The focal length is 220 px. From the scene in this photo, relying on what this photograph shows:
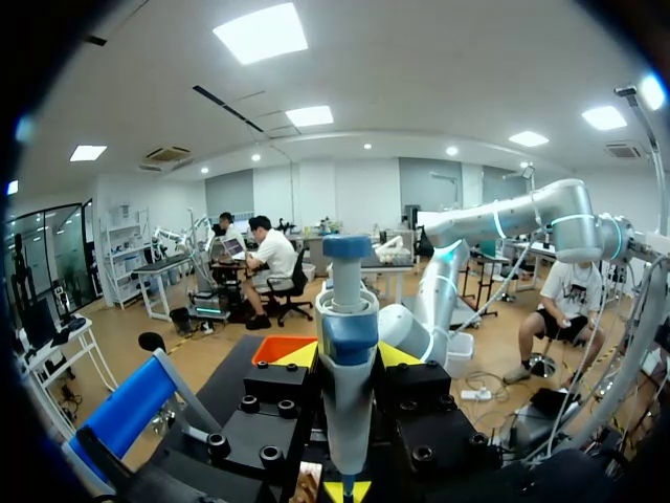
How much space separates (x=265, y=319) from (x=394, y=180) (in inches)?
169.25

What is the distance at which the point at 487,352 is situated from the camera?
1.634 metres

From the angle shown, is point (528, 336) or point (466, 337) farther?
point (466, 337)

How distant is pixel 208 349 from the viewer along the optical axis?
1.825 m

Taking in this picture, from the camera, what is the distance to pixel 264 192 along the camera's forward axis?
16.022 ft

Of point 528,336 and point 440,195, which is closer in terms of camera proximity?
point 528,336

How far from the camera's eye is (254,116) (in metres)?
2.358

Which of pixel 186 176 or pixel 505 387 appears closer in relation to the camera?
pixel 505 387

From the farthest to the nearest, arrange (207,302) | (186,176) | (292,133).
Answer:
(186,176)
(292,133)
(207,302)

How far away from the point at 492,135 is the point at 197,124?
15.372ft

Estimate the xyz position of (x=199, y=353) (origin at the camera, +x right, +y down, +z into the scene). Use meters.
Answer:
(-1.456, 0.908, 1.727)

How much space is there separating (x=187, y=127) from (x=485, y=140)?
4.965 metres

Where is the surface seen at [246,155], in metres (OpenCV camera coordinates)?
(-1.992, -2.142, 3.777)

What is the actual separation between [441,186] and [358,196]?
2166mm

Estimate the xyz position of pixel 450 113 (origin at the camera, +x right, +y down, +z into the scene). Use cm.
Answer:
(148.6, -211.0, 237.9)

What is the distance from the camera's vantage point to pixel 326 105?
234.1 cm

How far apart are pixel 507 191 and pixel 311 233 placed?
5524mm

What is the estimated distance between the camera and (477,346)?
1.765 meters

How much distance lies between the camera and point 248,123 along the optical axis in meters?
2.501

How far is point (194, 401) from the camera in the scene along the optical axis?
273 mm

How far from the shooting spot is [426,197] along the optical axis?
5.148 m

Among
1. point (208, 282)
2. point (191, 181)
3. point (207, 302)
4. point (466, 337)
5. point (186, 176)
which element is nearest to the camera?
point (466, 337)

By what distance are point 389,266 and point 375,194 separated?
3.662m
